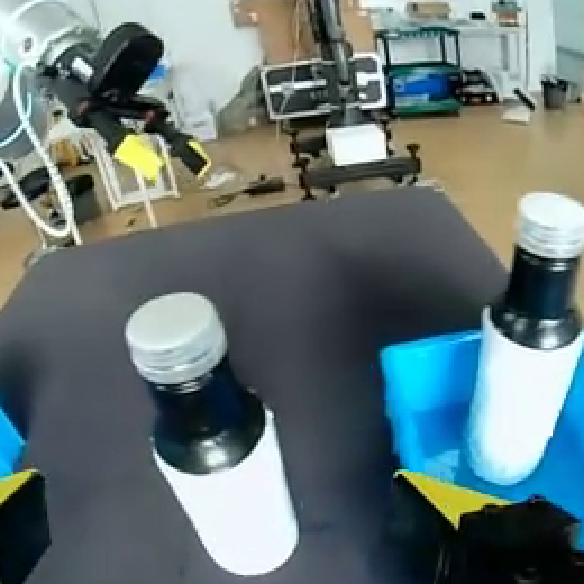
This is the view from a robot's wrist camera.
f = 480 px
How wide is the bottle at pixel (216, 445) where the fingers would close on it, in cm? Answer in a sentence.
The width across the bottle at pixel (216, 445) works out to 6.1 centimetres.
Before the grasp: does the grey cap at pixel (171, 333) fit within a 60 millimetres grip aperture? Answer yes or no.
Yes
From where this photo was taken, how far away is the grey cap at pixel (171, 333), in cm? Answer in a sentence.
The range from the camera to the grey cap at pixel (171, 333) is 19.1 centimetres.
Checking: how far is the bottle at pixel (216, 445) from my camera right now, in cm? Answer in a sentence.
Seen from the camera, the bottle at pixel (216, 445) lies at a depth of 21.5 centimetres.
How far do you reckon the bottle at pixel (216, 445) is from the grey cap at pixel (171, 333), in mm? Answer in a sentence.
The distance of the bottle at pixel (216, 445) from the grey cap at pixel (171, 333) is about 61 millimetres.
